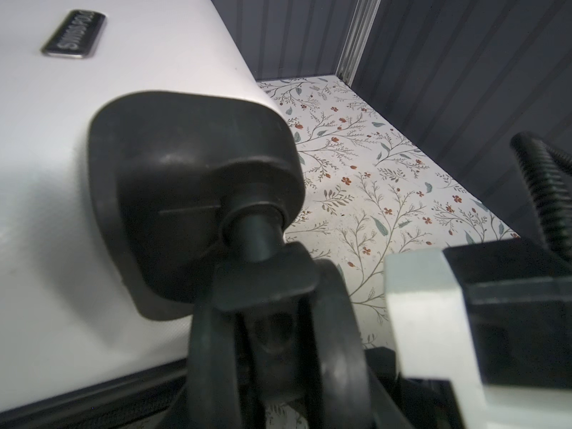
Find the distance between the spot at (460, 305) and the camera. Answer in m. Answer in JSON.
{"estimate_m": 0.064}
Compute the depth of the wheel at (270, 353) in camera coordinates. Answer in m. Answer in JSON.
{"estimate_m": 0.062}
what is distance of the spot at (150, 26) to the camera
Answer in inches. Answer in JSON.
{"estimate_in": 5.1}
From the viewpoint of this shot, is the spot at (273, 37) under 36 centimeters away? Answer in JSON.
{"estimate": false}
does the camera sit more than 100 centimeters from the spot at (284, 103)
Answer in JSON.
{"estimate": false}
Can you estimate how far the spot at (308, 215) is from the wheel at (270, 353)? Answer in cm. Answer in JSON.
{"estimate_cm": 28.8}
